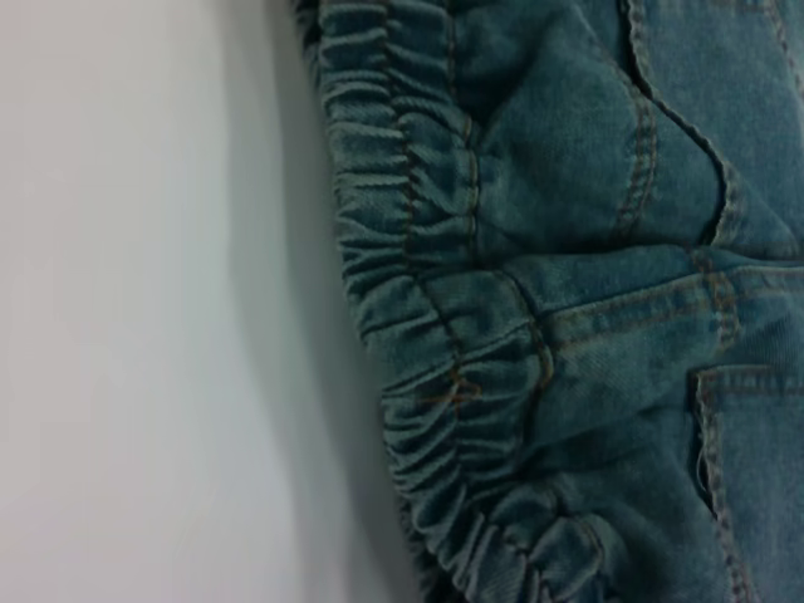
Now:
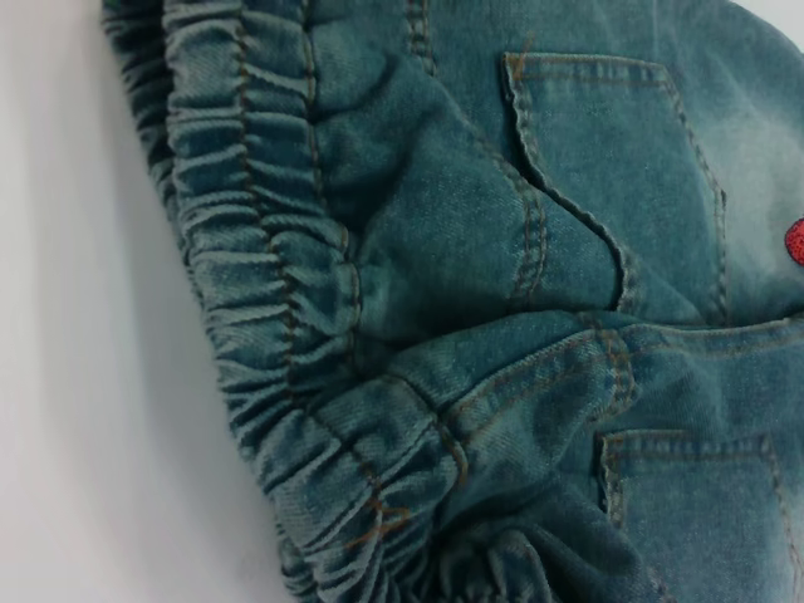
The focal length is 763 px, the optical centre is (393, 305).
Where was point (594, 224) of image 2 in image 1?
[699, 137]
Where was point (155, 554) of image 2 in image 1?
[298, 399]
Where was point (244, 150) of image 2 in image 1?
[384, 33]
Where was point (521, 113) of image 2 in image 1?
[635, 25]
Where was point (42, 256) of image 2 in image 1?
[206, 119]
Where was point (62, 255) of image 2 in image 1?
[223, 120]
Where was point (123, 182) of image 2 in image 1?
[274, 57]
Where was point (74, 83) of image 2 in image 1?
out of view
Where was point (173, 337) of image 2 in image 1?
[315, 206]
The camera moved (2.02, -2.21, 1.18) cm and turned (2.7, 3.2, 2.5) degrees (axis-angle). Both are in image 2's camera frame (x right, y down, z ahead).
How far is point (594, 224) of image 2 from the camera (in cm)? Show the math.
In image 1: (699, 137)
Lens distortion: small
Corrected for the turn = (699, 137) rotated by (-2.7, -3.2, -2.5) degrees = (641, 165)
Disparity in y = 165 - 224 = -59 px
Pixels from centre = 165 - 305 = -140 px
Depth = (focal length * move down - pixels from centre * move ahead) / disparity = (763 * (-2.21) - (-140) * 1.18) / (-59) = (-1686.23 - (-165.2)) / (-59) = -1521.03 / (-59) = 25.8 cm
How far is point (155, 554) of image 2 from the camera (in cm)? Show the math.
In image 1: (298, 399)
Lens distortion: small
Corrected for the turn = (298, 399) rotated by (-2.7, -3.2, -2.5) degrees = (259, 442)
Disparity in y = 442 - 554 = -112 px
Pixels from centre = 442 - 305 = 137 px
Depth = (focal length * move down - pixels from centre * move ahead) / disparity = (763 * (-2.21) - 137 * 1.18) / (-112) = (-1686.23 - 161.66) / (-112) = -1847.89 / (-112) = 16.5 cm
